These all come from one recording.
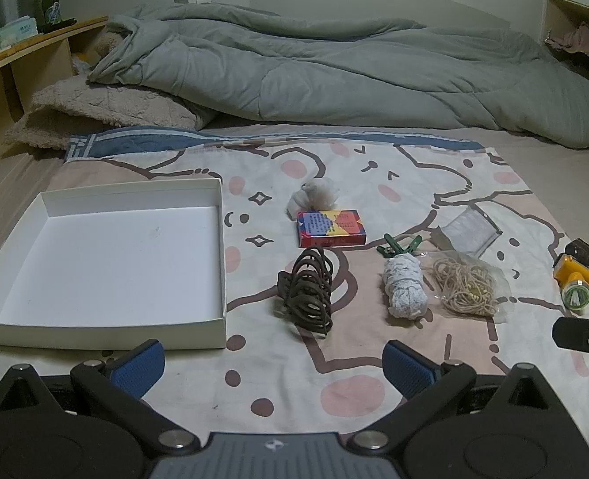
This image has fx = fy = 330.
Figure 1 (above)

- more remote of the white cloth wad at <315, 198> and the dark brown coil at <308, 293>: white cloth wad
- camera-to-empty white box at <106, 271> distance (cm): 39
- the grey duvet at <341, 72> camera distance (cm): 79
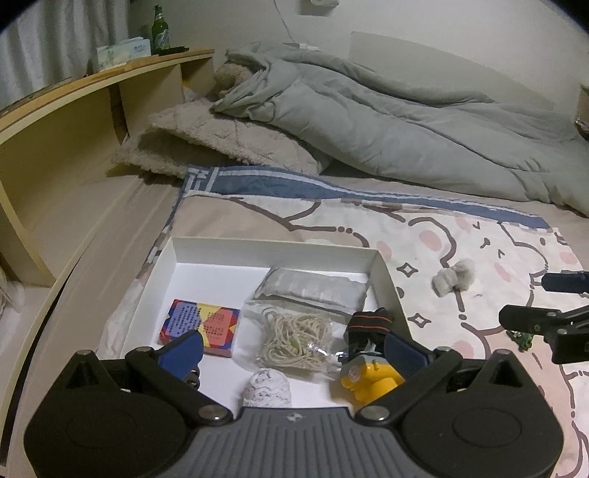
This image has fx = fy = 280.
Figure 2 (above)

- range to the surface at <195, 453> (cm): 4
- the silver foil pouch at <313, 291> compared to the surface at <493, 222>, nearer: silver foil pouch at <313, 291>
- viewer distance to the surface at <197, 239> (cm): 38
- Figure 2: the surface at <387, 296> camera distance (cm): 37
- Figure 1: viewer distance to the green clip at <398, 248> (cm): 42
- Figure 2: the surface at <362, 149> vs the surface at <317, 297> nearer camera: surface at <317, 297>
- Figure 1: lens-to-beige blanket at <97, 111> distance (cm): 60
